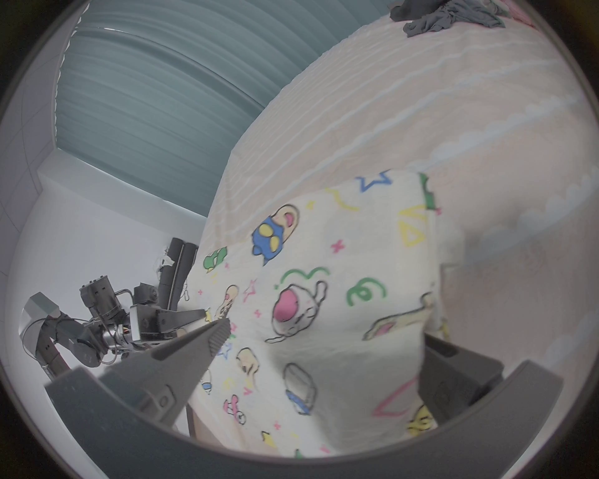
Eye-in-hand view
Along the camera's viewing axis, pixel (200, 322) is 19.1 centimetres out.
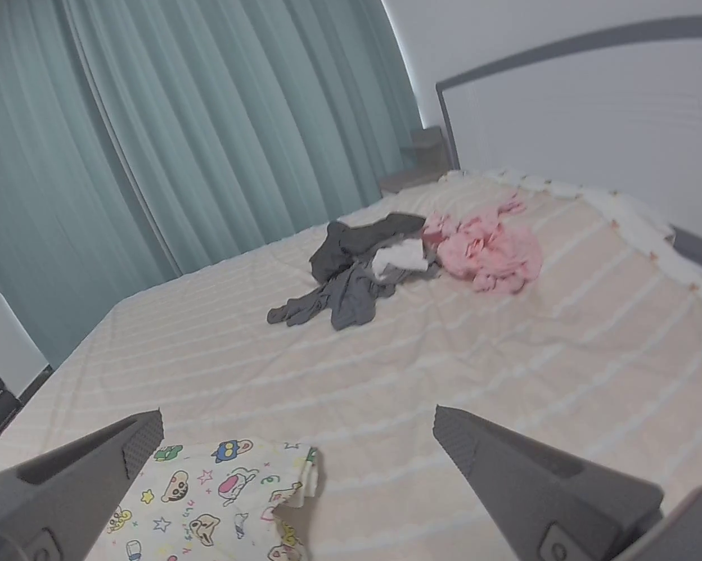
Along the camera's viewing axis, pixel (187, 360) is 66.2 centimetres out.
